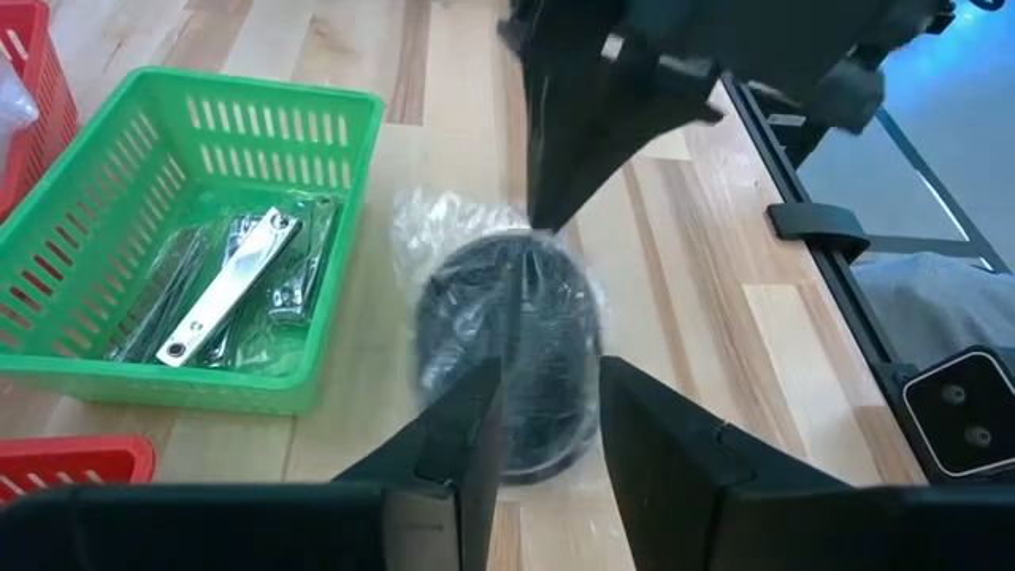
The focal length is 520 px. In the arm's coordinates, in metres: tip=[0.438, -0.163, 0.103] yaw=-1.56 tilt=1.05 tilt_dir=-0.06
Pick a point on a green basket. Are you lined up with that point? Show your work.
Green basket: pixel (95, 238)
Going straight down, the gripper lands at: (502, 526)
Gap right in the picture: about -0.170 m
Gap up in the picture: about 0.091 m
Picture right, in the arm's axes = (cos(yaw), sin(yaw)) = (cos(-1.56), sin(-1.56)) = (0.011, -1.000)
Picture up, in the arm's axes = (-sin(yaw), cos(yaw)) = (1.000, 0.011)
Move = gap right * picture right + gap up * picture up = -0.170 * (0.011, -1.000) + 0.091 * (1.000, 0.011) = (0.089, 0.171) m
Goal = tip + move = (0.438, -0.163) + (0.089, 0.171) = (0.527, 0.008) m
Length of the move = sqrt(0.089^2 + 0.171^2) = 0.193 m
Lined up (within 0.02 m)? 0.193 >= 0.02, so no
